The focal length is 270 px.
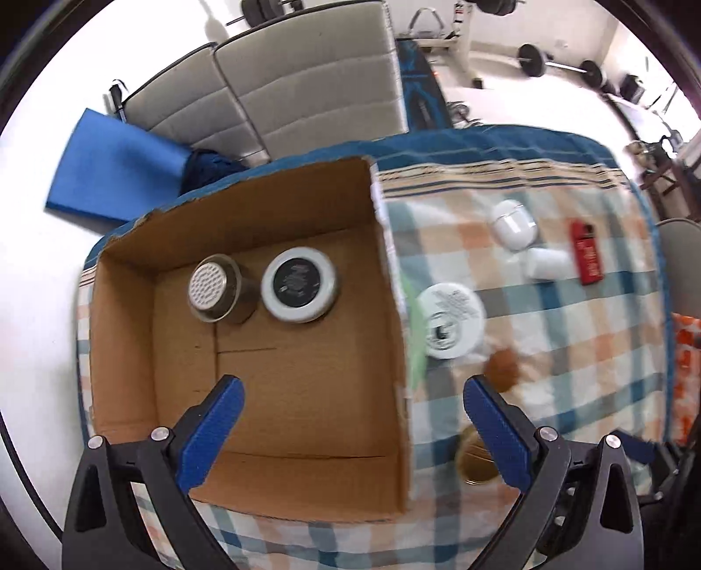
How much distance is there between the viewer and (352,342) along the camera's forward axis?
245 mm

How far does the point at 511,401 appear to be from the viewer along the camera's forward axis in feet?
0.693

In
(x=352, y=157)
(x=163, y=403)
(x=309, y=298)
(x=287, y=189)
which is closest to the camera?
(x=352, y=157)

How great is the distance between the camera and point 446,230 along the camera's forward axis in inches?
9.90

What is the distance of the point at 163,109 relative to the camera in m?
0.468

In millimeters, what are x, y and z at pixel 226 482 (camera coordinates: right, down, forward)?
(-106, 155, 169)

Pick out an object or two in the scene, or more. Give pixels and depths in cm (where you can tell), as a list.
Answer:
- open cardboard box (131,342): 24.7 cm
- metal shaker tin (217,291): 22.4 cm
- blue mat (109,171)

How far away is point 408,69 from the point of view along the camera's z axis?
96.8 cm

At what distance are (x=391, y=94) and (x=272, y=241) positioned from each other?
1.646 ft

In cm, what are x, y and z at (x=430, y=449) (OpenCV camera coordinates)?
(7.3, 14.0, 21.5)

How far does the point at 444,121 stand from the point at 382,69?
26.62 inches

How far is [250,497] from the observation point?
148 millimetres

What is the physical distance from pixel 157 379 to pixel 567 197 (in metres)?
0.551

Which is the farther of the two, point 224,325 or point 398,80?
point 398,80

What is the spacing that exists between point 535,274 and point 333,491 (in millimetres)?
262

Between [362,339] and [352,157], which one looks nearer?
[352,157]

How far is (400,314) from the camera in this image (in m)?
0.145

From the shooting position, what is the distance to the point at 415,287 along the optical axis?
24.7 cm
